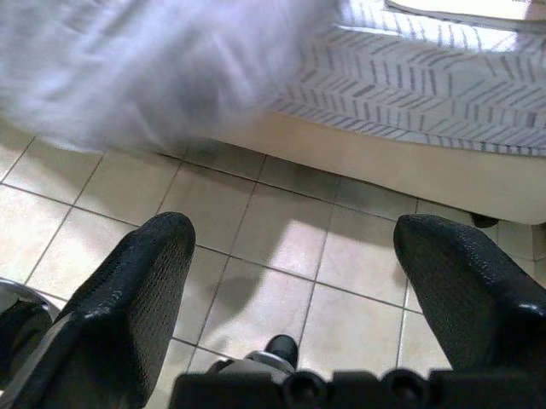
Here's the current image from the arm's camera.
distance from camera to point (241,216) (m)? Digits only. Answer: 0.729
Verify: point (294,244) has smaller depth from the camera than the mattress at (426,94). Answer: No
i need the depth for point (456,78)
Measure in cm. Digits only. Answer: 42.0
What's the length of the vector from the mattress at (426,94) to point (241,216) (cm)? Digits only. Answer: 42.6
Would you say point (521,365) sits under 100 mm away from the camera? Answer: Yes
